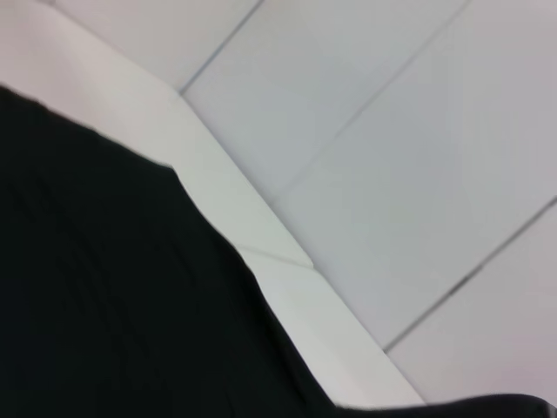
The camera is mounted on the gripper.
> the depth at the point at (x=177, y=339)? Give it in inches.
18.2
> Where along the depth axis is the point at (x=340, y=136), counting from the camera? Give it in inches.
43.7
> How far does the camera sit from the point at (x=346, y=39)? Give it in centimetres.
114.8
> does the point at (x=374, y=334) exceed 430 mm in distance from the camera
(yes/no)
yes
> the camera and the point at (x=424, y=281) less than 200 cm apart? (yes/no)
yes
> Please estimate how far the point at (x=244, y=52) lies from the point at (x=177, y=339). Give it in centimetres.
94.8
